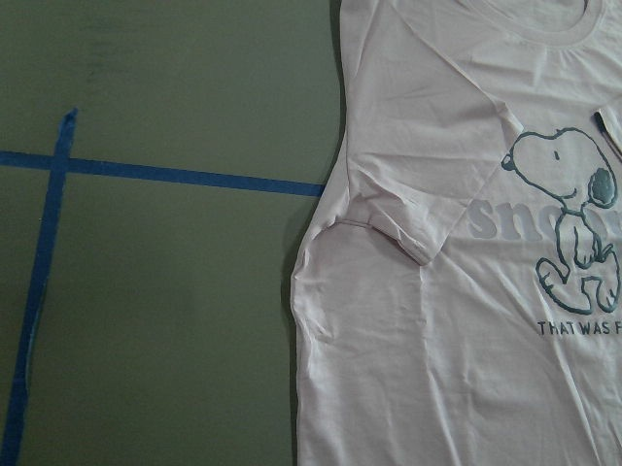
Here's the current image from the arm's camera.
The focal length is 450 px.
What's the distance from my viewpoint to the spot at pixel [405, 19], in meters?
Approximately 0.405 m.
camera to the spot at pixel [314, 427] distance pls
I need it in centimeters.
29.4 cm, roughly.
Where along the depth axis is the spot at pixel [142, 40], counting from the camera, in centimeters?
Depth: 33.8 cm.
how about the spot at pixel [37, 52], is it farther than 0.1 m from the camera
Yes
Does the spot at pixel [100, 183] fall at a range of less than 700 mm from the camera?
Yes
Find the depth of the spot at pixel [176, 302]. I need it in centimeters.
29.6 cm or so.
